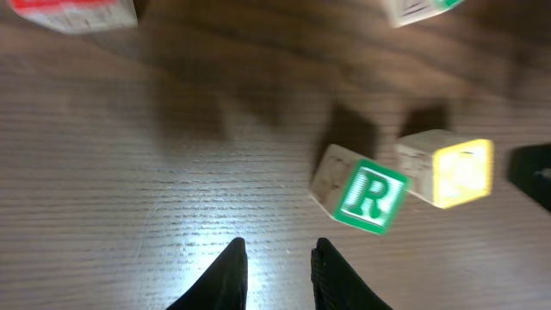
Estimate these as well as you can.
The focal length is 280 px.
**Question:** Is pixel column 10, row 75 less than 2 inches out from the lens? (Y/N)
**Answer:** N.

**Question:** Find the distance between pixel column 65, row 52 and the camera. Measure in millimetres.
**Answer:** 109 millimetres.

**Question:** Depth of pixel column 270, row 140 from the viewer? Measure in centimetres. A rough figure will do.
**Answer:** 14 centimetres.

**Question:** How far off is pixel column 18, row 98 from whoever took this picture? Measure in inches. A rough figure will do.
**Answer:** 4 inches.

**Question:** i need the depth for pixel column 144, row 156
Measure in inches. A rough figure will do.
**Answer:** 5 inches.

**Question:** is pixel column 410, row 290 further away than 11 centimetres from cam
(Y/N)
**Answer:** Y.

